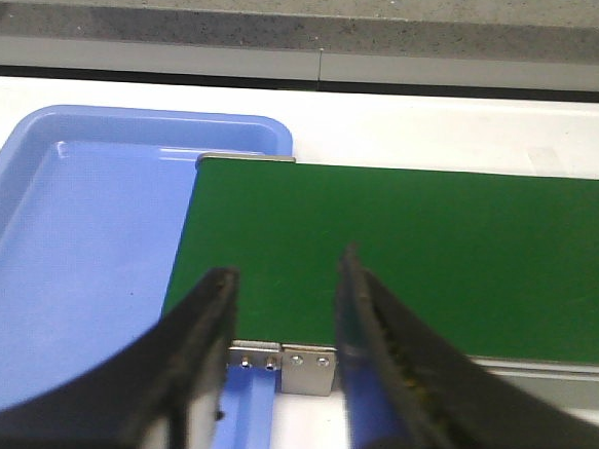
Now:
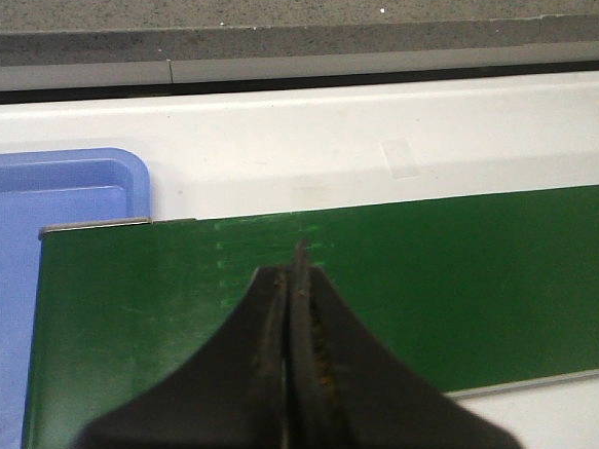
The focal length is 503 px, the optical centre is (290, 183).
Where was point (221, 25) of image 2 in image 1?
[376, 16]
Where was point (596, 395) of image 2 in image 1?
out of view
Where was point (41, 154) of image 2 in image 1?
[203, 113]
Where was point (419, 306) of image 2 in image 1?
[573, 275]
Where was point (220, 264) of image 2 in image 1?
[357, 205]
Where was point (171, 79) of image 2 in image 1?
[318, 75]
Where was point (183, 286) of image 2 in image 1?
[320, 216]
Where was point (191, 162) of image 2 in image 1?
[330, 142]
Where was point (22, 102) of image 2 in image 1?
[190, 83]
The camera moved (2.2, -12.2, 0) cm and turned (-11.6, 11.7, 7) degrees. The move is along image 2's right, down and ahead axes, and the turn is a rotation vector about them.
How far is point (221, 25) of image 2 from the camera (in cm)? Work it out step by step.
In image 1: (376, 16)
Lens distortion: small
Corrected for the turn = (376, 16) rotated by (11.6, -11.7, -7) degrees = (246, -108)
Disparity in y = -108 − 25 = -133 px
Pixels from centre = -108 − 183 = -291 px
Depth = (focal length × move down − pixels from centre × move ahead) / disparity = (503 × (-12.2) − (-291) × 0) / (-133) = (-6136.6 − 0) / (-133) = -6136.6 / (-133) = 46.1 cm
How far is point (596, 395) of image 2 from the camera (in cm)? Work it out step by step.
In image 1: out of view, so can't triangulate
Depth ≈ 41.9 cm
